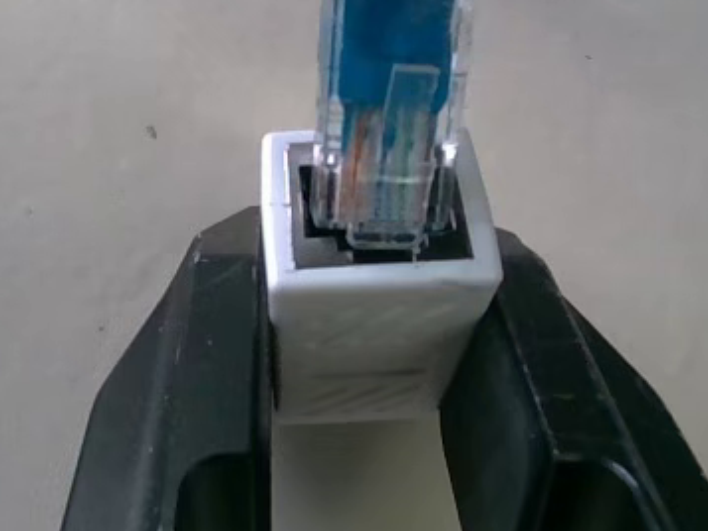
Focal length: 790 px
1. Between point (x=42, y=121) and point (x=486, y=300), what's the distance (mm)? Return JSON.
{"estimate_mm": 63}
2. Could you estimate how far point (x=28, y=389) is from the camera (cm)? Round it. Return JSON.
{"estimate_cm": 9}
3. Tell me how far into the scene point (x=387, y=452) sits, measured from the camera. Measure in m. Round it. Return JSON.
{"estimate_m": 0.09}
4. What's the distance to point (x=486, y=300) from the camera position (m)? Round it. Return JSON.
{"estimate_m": 0.07}
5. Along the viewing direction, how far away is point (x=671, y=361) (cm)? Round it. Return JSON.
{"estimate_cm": 11}
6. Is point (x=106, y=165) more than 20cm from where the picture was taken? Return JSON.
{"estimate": false}
